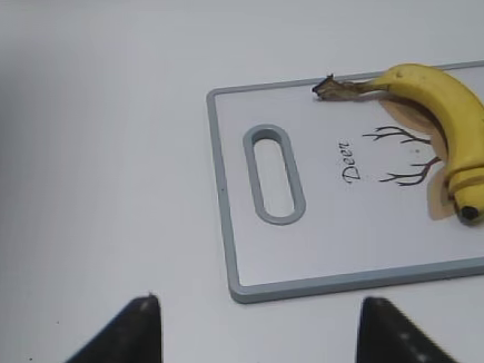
Is the target, the board @ [336, 243], left or right of where the fingers are?
A. right
B. left
A
The board @ [336, 243] — how far ahead of the fingertips along the approach axis?
A. 13.5 cm
B. 3.4 cm
C. 6.8 cm
D. 26.9 cm
D
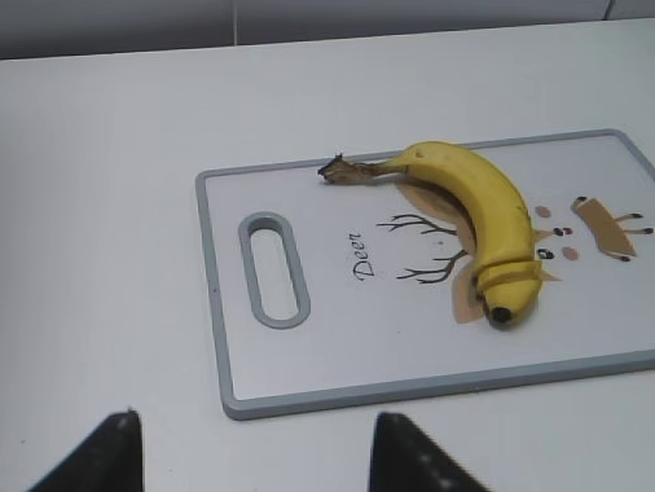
Is the target, the board @ [344, 364], left or right of where the fingers are?
A. left
B. right
B
The board @ [344, 364] — how far ahead of the fingertips along the approach axis?
A. 13.6 cm
B. 25.9 cm
C. 49.3 cm
B
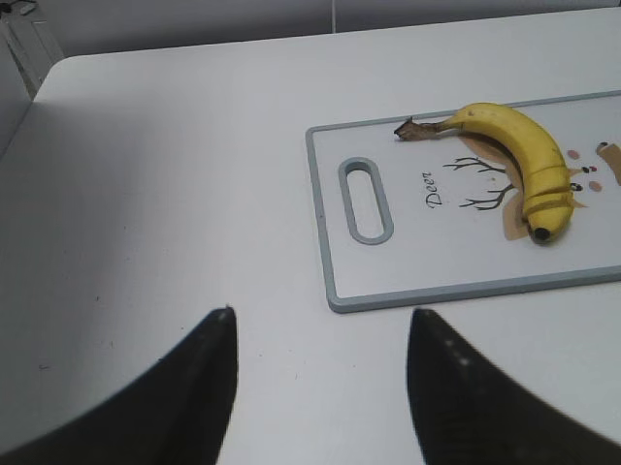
Is the target, the board @ [330, 243], left or right of where the fingers are?
A. right
B. left
A
The board @ [330, 243] — how far ahead of the fingertips along the approach axis?
A. 28.8 cm
B. 43.8 cm
A
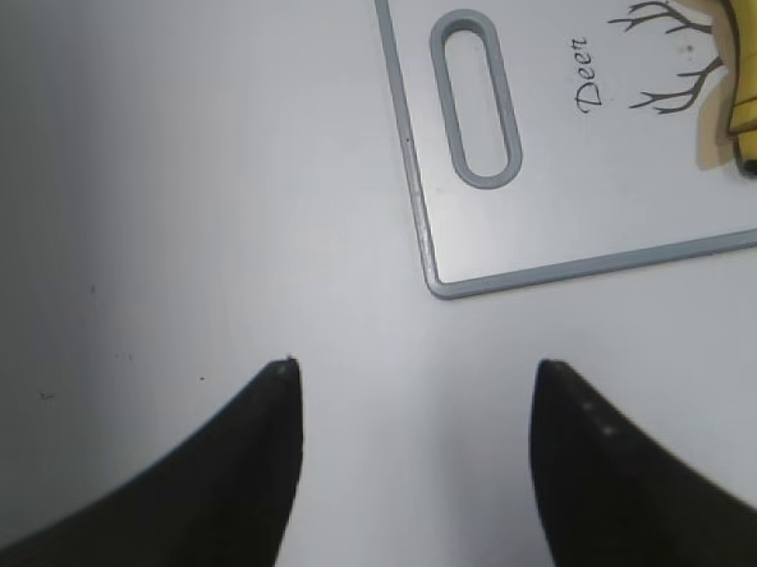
Is the target, the board @ [528, 234], left or right of where the fingers are?
A. right
B. left
A
The board @ [528, 234] — how far ahead of the fingertips along the approach axis?
A. 81.3 cm
B. 43.2 cm
C. 22.9 cm
C
